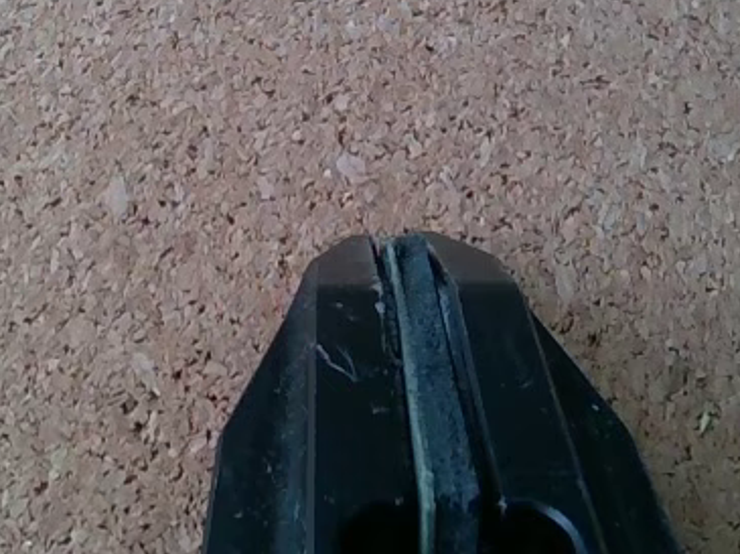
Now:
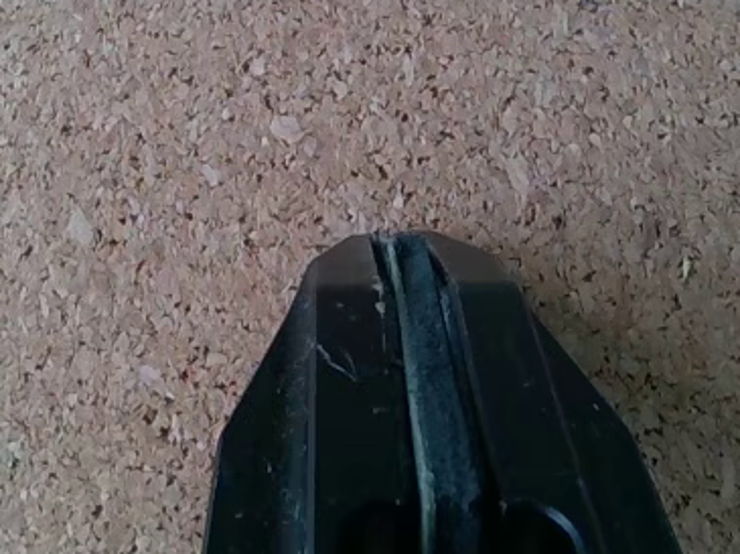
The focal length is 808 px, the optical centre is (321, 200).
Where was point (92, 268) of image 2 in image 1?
[116, 240]
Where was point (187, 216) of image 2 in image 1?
[229, 219]
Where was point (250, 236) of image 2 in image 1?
[286, 258]
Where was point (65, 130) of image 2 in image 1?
[132, 99]
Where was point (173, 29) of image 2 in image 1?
[269, 41]
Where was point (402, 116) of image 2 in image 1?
[469, 190]
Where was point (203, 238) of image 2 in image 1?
[239, 245]
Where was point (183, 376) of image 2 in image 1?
[176, 375]
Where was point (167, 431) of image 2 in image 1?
[142, 426]
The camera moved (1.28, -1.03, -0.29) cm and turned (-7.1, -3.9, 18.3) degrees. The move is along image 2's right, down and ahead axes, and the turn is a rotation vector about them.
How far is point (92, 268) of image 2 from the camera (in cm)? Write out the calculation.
In image 1: (116, 240)
Lens distortion: small
With the camera's turn undone = (116, 240) rotated by (7.1, 3.9, -18.3) degrees = (180, 194)
Parallax in x = 180 - 92 = 88 px
Pixels from centre = 180 - 321 = -141 px
Depth = (focal length * move right - pixels from centre * move ahead) / parallax = (808 * 1.28 - (-141) * (-0.29)) / 88 = (1034.24 - 40.89) / 88 = 993.35 / 88 = 11.3 cm
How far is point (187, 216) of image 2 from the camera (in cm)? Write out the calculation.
In image 1: (229, 219)
Lens distortion: small
With the camera's turn undone = (229, 219) rotated by (7.1, 3.9, -18.3) degrees = (278, 140)
Parallax in x = 278 - 187 = 91 px
Pixels from centre = 278 - 321 = -43 px
Depth = (focal length * move right - pixels from centre * move ahead) / parallax = (808 * 1.28 - (-43) * (-0.29)) / 91 = (1034.24 - 12.47) / 91 = 1021.77 / 91 = 11.2 cm
